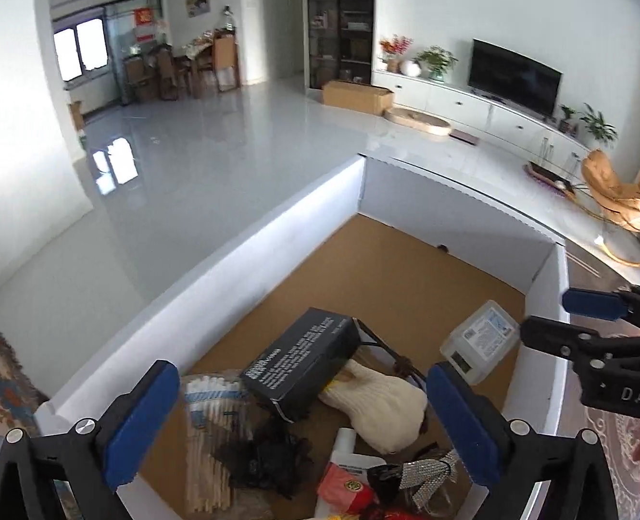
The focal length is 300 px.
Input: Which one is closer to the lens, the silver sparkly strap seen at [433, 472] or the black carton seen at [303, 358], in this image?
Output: The silver sparkly strap is closer.
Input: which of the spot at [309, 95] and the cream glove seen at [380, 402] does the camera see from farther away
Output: The spot at [309, 95] is the farther one.
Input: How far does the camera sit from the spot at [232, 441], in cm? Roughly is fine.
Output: About 20 centimeters.
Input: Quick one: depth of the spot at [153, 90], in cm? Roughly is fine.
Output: 362 centimeters, roughly.
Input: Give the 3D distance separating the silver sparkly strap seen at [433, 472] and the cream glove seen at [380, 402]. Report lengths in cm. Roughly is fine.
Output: I'd say 7 centimeters.
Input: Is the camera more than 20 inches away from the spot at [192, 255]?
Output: yes
